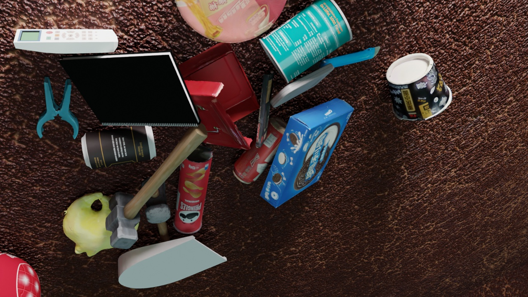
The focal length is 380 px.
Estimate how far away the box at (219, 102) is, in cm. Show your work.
Edges: (213, 45), (248, 149)
True size parallel to the image plane ≈ 21.2 cm
Size in pixels = √((248 − 213)² + (149 − 45)²) = 110 px
Distance from the camera = focal length × true size / size in pixels = 380 × 21.2 / 110 = 73.2 cm
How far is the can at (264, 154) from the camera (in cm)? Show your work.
Edges: (284, 121), (238, 180)
True size parallel to the image plane ≈ 17.6 cm
Size in pixels = √((284 − 238)² + (180 − 121)²) = 75 px
Distance from the camera = focal length × true size / size in pixels = 380 × 17.6 / 75 = 89.2 cm
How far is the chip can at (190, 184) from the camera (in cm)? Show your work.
Edges: (200, 145), (186, 234)
True size parallel to the image plane ≈ 21.2 cm
Size in pixels = √((200 − 186)² + (234 − 145)²) = 90 px
Distance from the camera = focal length × true size / size in pixels = 380 × 21.2 / 90 = 89.5 cm
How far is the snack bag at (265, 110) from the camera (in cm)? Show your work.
Edges: (268, 73), (260, 147)
True size parallel to the image plane ≈ 15.3 cm
Size in pixels = √((268 − 260)² + (147 − 73)²) = 74 px
Distance from the camera = focal length × true size / size in pixels = 380 × 15.3 / 74 = 78.6 cm
